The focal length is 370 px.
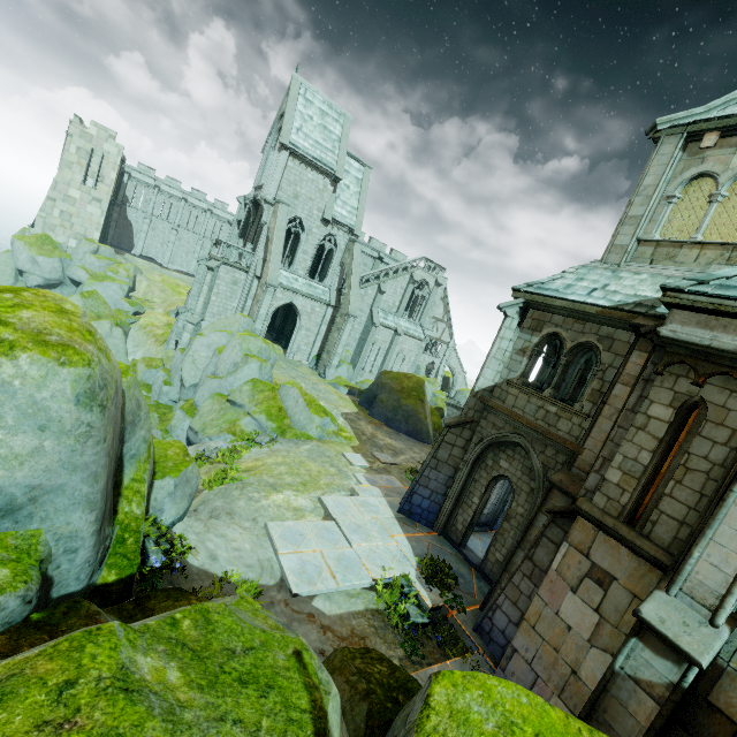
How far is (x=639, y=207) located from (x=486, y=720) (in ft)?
41.7

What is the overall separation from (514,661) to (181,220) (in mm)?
65319

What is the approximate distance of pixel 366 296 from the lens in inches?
1427

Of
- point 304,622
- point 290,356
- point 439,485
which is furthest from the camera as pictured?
point 290,356

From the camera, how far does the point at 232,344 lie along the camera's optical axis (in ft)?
71.5

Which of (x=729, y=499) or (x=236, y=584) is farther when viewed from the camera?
(x=236, y=584)

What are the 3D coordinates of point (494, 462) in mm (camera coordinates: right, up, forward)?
(3986, -2967, 11648)

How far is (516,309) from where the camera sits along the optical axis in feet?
38.0

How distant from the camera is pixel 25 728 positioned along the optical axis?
4.65 feet

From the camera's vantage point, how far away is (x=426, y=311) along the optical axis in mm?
40094

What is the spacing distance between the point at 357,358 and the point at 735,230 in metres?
27.5

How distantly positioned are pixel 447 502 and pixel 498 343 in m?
5.55

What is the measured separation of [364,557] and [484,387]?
6.27 metres

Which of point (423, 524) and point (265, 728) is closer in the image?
point (265, 728)

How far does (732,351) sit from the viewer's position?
5.81 meters

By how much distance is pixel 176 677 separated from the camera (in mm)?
2035

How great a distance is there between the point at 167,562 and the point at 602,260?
43.7 ft

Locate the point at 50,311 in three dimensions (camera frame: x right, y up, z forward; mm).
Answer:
(-3200, 573, 3703)

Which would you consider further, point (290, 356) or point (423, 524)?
point (290, 356)

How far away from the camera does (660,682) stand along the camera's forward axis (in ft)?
16.3

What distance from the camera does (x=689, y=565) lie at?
5242mm

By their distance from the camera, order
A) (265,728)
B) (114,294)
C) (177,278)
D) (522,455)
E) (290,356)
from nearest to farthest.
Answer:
(265,728)
(522,455)
(290,356)
(114,294)
(177,278)

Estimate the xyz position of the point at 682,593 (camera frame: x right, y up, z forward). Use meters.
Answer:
(4.47, -3.21, 5.25)
